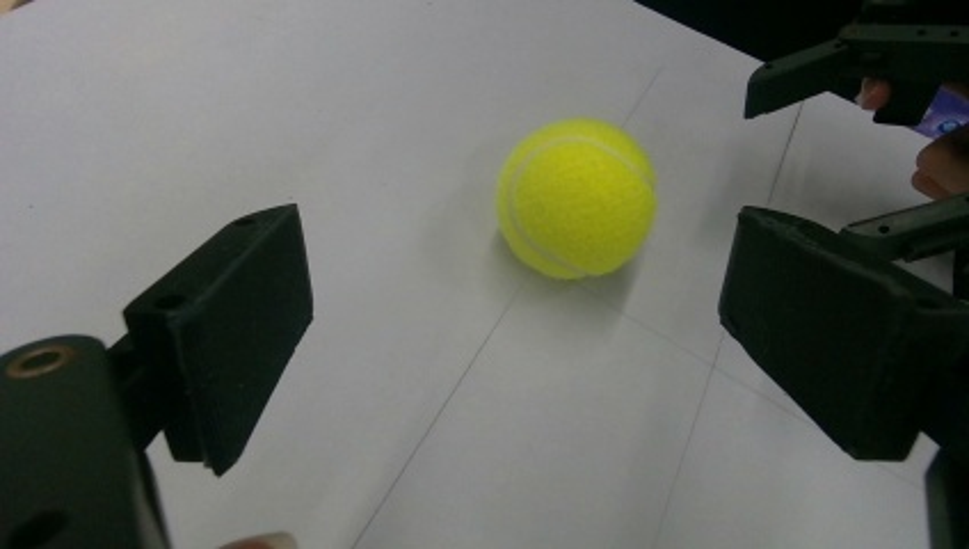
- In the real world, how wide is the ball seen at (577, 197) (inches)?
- 2.5 in wide.
